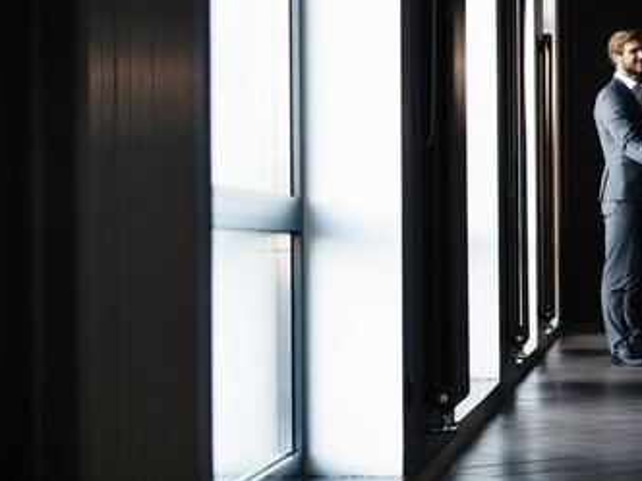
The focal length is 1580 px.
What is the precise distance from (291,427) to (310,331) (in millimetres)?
230

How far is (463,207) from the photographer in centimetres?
445

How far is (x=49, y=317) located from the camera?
4.60ft

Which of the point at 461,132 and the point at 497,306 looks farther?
the point at 497,306

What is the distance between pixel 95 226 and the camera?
1439mm

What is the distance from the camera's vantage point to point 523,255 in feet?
23.9

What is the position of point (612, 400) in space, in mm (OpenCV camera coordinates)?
(1130, 623, 6165)

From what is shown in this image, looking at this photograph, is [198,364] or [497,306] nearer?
[198,364]

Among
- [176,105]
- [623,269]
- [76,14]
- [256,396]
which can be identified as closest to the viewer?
[76,14]

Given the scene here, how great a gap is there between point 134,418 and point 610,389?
5.37m

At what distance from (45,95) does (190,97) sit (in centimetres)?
41

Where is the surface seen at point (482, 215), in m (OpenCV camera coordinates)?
(0.65, -0.10, 6.38)

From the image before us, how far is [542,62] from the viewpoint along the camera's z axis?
8.60 meters

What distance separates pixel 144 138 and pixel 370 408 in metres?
1.97

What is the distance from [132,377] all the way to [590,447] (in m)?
3.33

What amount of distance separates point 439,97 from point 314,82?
0.51 meters

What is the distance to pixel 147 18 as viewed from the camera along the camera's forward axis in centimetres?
163

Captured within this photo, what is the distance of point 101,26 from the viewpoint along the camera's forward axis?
1.46 m

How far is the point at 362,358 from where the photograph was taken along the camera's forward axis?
351 centimetres

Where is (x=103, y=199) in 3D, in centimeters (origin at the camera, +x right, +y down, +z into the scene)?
(-20, -4, 146)

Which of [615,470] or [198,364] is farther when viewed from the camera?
[615,470]

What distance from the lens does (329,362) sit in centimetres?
353

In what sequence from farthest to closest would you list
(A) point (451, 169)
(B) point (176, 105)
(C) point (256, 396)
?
1. (A) point (451, 169)
2. (C) point (256, 396)
3. (B) point (176, 105)
